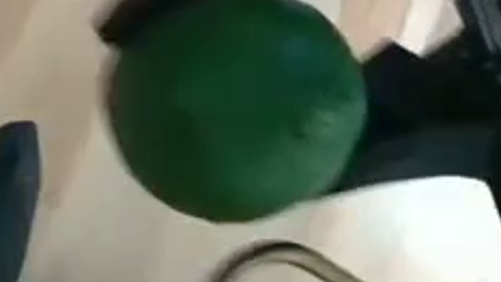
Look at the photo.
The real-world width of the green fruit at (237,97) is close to 4.9 centimetres.
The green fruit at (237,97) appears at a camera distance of 12.8 centimetres.
